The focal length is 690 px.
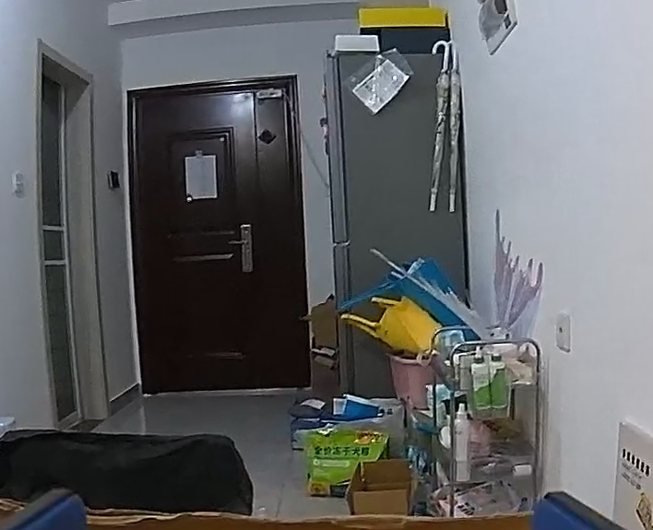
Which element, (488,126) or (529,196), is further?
(488,126)

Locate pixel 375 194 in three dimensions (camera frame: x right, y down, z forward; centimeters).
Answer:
(20.5, -29.4, 286.3)

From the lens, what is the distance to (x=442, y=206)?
9.395 feet

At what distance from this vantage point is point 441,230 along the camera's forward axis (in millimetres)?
2865

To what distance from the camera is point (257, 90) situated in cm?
461.3

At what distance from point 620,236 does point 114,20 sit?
3.995m

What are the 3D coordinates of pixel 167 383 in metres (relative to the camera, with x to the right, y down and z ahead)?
(-1.112, 0.821, 4.665)

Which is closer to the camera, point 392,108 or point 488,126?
point 488,126

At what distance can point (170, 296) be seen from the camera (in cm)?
465.0

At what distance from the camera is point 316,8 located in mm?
4383

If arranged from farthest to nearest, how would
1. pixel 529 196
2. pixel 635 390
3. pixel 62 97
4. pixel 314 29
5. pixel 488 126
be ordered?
pixel 314 29, pixel 62 97, pixel 488 126, pixel 529 196, pixel 635 390

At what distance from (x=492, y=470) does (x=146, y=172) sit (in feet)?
11.516

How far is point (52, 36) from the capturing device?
3.386 metres

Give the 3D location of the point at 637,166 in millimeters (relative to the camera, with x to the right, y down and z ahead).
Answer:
(571, -192, 1169)

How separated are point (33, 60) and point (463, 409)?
269.1 cm

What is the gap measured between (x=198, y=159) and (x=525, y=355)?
3315 mm

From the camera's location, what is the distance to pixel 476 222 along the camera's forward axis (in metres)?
2.664

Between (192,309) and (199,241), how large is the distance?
1.543 ft

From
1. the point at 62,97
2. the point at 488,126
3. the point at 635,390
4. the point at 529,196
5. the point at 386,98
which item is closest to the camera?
the point at 635,390

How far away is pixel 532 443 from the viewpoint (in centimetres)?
183.9

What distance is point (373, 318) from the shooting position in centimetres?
271.7

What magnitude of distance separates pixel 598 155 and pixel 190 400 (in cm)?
369.4

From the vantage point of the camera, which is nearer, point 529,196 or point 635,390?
point 635,390
